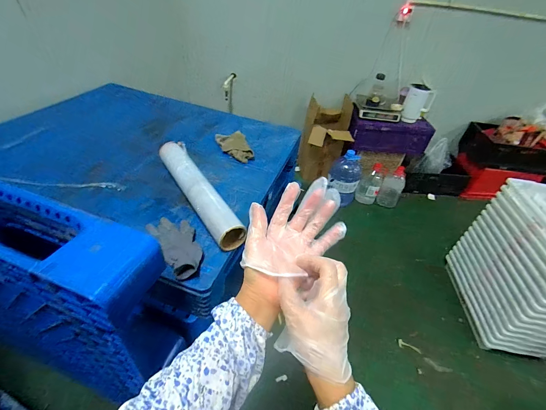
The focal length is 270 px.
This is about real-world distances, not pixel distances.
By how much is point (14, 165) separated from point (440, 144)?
2853mm

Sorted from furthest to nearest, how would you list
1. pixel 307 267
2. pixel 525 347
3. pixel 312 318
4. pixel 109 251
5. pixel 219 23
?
pixel 219 23, pixel 525 347, pixel 109 251, pixel 307 267, pixel 312 318

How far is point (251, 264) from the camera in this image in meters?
0.325

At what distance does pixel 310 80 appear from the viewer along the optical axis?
2.597 meters

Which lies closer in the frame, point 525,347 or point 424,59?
point 525,347

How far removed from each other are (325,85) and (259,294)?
264.5 cm

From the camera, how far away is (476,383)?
4.885ft

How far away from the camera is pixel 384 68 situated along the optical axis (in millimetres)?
2270

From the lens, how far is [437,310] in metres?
1.749

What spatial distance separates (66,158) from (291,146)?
999 mm

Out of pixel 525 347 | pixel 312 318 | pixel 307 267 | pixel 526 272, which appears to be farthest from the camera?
pixel 525 347

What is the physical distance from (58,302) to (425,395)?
5.456 feet

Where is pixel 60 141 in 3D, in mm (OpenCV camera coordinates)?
(-917, -273, 1157)

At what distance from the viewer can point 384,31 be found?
7.124ft

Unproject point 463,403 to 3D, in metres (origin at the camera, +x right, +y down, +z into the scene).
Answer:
(0.947, 0.983, 1.334)

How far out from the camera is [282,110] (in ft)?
9.064

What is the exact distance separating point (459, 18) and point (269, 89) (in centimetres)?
159.8

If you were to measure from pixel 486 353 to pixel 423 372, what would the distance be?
451 mm

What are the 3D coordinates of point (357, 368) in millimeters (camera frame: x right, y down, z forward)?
(517, 993, 1634)

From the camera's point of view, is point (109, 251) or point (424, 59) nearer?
point (109, 251)

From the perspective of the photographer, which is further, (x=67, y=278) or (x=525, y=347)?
(x=525, y=347)

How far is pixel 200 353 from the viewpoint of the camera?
0.304 metres

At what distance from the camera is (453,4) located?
198.6 centimetres
